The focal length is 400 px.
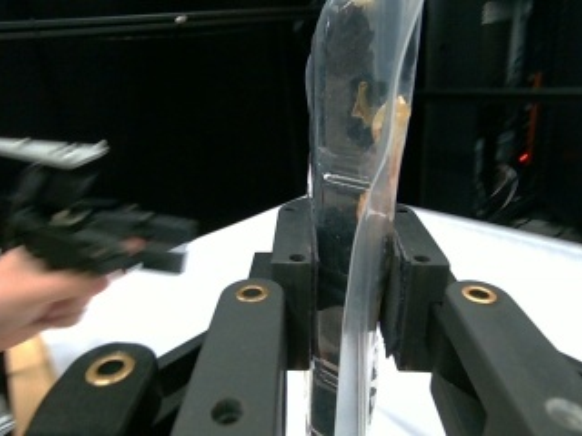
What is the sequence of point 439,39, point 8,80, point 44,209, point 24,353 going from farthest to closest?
point 439,39 → point 8,80 → point 24,353 → point 44,209

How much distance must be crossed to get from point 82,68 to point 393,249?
1238 mm

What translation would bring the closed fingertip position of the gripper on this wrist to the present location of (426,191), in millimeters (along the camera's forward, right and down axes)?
(1512, 552, -116)

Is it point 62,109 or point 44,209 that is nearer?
point 44,209

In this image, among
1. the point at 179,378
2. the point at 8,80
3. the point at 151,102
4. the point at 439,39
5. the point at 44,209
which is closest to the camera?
the point at 179,378

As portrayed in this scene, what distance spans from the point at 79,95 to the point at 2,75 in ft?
0.550

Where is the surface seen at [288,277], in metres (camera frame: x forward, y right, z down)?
(0.078, 0.000, 0.012)

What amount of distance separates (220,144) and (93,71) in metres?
0.434

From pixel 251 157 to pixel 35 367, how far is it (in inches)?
44.16

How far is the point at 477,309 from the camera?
65 mm

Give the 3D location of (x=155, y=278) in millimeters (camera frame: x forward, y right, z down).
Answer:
(552, -185, 84)

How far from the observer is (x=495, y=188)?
1.856 metres

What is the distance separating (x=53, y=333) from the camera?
1.536 feet

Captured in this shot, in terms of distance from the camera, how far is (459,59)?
1.496 m

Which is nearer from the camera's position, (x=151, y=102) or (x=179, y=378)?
(x=179, y=378)

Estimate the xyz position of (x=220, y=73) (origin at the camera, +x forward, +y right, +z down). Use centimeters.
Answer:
(133.6, -23.3, -48.5)

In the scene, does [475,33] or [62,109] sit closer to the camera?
[62,109]

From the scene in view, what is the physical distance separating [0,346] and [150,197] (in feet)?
3.258

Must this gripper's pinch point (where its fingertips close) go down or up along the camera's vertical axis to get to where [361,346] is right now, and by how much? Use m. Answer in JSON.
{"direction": "down", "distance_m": 0.023}

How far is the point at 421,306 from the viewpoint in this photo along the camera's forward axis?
0.078 m

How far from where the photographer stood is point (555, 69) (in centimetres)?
166.5

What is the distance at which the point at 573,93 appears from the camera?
0.929 metres

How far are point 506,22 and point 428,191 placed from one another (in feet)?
3.048

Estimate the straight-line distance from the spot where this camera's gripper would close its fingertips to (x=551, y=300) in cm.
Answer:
35.8

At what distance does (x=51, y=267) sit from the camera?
12.49 inches

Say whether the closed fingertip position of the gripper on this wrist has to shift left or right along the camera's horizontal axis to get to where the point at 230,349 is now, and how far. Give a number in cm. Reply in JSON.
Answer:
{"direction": "left", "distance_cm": 2.3}

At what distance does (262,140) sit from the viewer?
1480 millimetres
